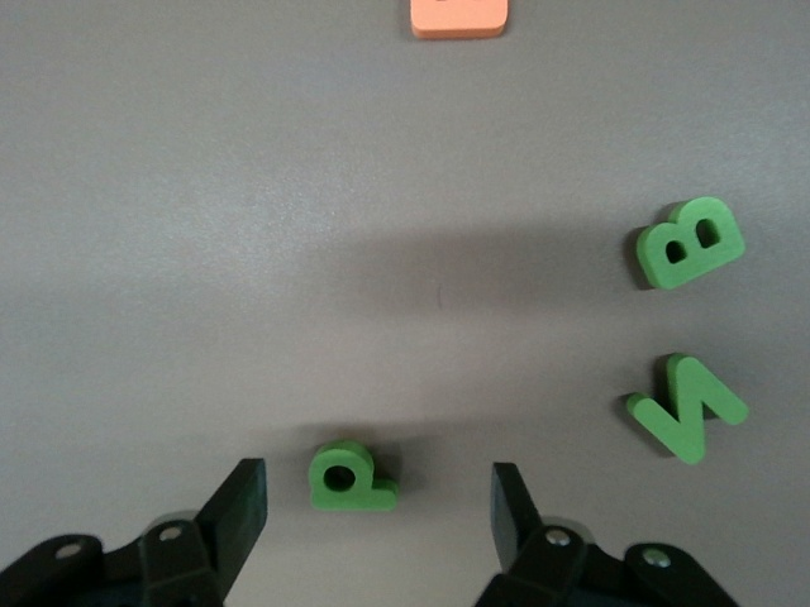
Work out how far the gripper fingertips are from the small green letter at column 699, row 239.
(A) 60.3 cm
(B) 14.4 cm
(C) 29.5 cm

B

